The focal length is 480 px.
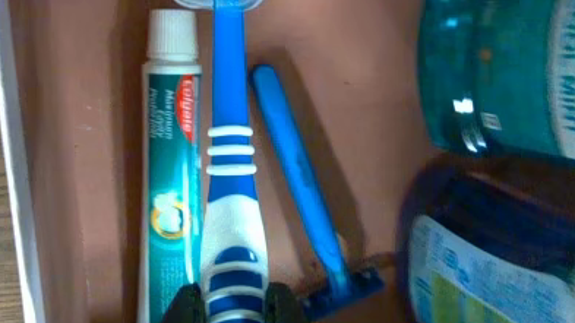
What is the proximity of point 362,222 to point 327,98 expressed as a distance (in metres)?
0.061

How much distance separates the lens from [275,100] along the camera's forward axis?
19.3cm

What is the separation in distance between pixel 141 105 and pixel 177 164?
3.1 cm

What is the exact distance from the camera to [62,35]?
0.171 metres

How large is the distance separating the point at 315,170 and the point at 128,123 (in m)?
0.083

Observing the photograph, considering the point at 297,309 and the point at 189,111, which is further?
the point at 189,111

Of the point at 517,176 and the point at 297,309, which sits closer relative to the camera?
the point at 297,309

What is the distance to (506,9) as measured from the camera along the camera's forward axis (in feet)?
0.544

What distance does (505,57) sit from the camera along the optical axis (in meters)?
0.167

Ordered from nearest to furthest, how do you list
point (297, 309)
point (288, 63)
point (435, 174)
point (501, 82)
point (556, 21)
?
point (297, 309) → point (556, 21) → point (501, 82) → point (288, 63) → point (435, 174)

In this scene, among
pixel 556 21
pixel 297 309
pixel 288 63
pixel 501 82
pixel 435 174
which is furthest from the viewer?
pixel 435 174

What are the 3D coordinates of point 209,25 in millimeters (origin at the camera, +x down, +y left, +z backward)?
(-55, 31, -186)

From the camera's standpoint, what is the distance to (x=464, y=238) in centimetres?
18.7

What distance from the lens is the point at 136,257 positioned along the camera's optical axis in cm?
19.6

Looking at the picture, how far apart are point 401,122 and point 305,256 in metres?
0.076

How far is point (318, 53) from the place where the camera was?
204mm

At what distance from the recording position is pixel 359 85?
0.213 m

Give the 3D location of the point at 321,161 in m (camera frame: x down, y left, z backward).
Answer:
(0.000, -0.014, -0.214)

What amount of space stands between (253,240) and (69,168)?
12.1 cm

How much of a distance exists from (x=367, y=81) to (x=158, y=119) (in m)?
0.095

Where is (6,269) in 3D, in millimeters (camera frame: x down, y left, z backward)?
(43, 112, -180)

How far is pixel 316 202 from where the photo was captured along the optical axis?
205mm

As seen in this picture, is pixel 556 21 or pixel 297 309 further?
pixel 556 21
